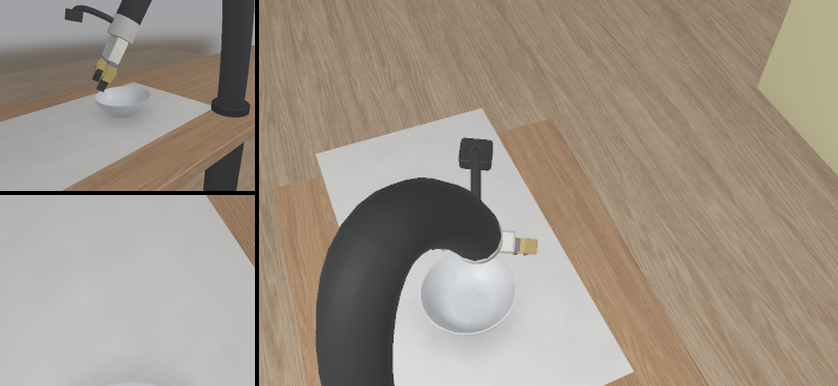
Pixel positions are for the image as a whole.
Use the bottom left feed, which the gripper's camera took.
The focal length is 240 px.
Prompt: What is the depth value of the spot at pixel 25,239 in cm? Use a full sentence.
Response: The spot at pixel 25,239 has a depth from the camera of 25 centimetres.

Prompt: How much distance separates the camera from the spot at pixel 90,349 in cm? Use a full sentence.
Response: From where the picture was taken, the spot at pixel 90,349 is about 23 centimetres away.

Prompt: The spot at pixel 127,385 or the spot at pixel 226,251: which one is farther away from the camera? Use a full sentence.
Response: Of the spot at pixel 127,385 and the spot at pixel 226,251, the one with the larger depth is the spot at pixel 226,251.

Prompt: Estimate how far from the lens the spot at pixel 192,268 is. I need it in cm. Use a full sentence.
Response: The spot at pixel 192,268 sits 24 centimetres from the camera.

Prompt: What depth would a depth sensor at the camera report for the spot at pixel 66,228 in cm? Use a full sentence.
Response: The distance from the camera to the spot at pixel 66,228 is 25 centimetres.

Prompt: At what distance from the camera does the spot at pixel 78,370 appear in cm? Use a full sentence.
Response: From the lens, the spot at pixel 78,370 is about 22 centimetres away.

